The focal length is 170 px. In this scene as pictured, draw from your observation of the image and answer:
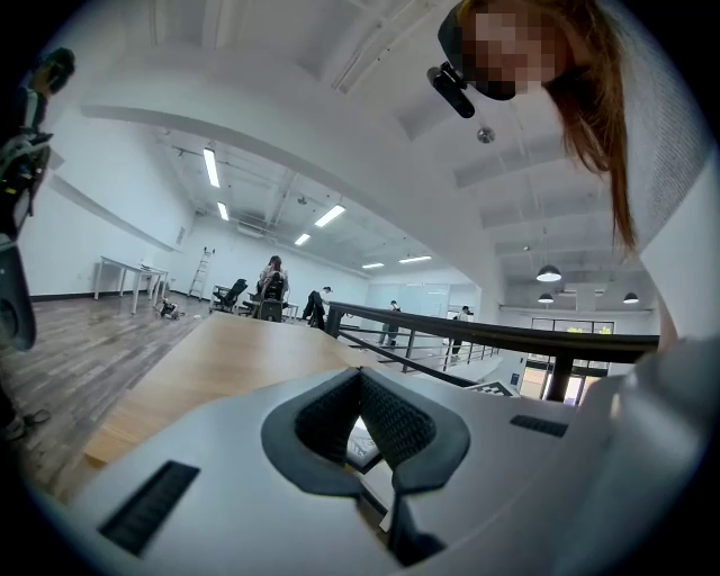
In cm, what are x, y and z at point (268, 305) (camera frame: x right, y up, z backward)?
(-130.7, -27.7, -225.3)

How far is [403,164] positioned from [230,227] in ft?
20.03

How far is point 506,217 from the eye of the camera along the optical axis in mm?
3419

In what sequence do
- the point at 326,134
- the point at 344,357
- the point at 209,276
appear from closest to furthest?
the point at 344,357 < the point at 326,134 < the point at 209,276

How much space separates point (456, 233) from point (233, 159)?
497.8cm

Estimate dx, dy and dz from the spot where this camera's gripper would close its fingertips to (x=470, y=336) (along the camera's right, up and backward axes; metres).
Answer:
(0.417, -0.142, -0.460)

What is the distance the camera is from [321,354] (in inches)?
29.17

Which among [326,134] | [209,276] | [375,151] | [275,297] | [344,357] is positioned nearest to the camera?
[344,357]

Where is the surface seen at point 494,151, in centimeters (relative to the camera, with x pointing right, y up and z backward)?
(236.9, 237.9, -204.0)

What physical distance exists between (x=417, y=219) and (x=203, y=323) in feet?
8.57

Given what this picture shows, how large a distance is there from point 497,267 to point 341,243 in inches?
229.71

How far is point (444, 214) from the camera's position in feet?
9.11

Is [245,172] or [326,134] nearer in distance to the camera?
[326,134]

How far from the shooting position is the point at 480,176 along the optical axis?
2.56 m

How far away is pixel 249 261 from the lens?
554.8cm

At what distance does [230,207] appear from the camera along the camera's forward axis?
15.485ft

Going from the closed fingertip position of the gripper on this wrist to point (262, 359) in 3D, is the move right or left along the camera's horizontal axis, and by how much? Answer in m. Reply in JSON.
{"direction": "left", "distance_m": 0.342}

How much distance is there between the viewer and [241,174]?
127.10 inches

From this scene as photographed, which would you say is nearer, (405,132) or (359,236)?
(405,132)

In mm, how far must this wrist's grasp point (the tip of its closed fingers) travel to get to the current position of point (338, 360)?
672

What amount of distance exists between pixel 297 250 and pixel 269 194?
243.2 centimetres

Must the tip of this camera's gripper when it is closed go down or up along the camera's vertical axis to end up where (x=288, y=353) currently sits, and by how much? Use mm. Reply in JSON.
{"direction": "down", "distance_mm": 225}

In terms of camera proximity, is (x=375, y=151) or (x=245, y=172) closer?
(x=375, y=151)

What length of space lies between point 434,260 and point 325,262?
13.604ft

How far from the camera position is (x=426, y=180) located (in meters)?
2.43

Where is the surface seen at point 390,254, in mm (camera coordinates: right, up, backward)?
(1210, 1220, -6477)

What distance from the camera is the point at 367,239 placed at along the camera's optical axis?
6.21 meters
